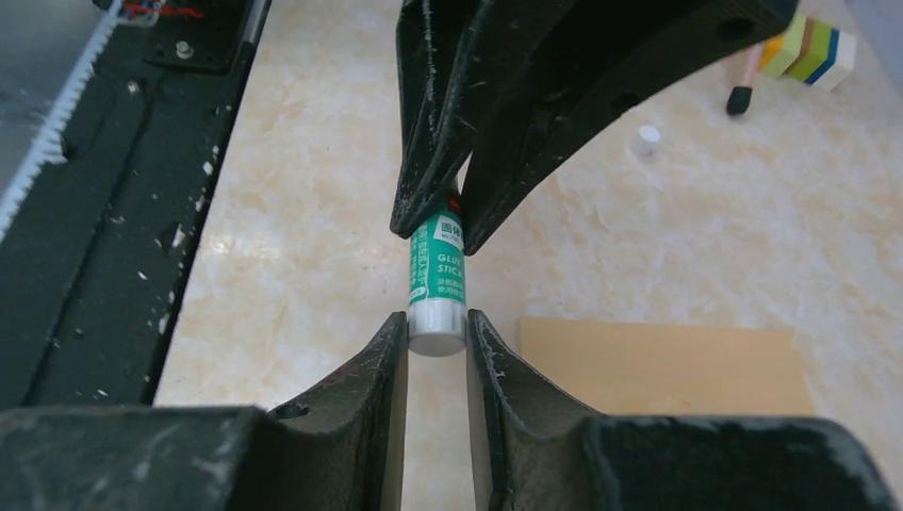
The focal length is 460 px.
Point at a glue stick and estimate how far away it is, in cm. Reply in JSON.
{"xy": [437, 308], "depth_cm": 14.1}
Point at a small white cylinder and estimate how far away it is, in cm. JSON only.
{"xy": [647, 137], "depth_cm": 40.9}
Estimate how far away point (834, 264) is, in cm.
39.8
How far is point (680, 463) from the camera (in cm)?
3.2
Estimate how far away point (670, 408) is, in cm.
31.8
